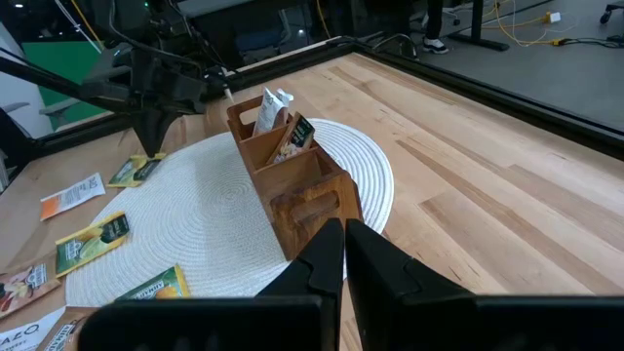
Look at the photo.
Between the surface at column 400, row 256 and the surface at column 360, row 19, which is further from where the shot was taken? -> the surface at column 360, row 19
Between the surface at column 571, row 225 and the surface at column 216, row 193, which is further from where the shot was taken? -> the surface at column 216, row 193
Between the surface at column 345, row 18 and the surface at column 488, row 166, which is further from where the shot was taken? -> the surface at column 345, row 18
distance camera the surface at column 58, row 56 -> approximately 2.98 m
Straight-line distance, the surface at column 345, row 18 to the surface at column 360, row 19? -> approximately 0.40 m
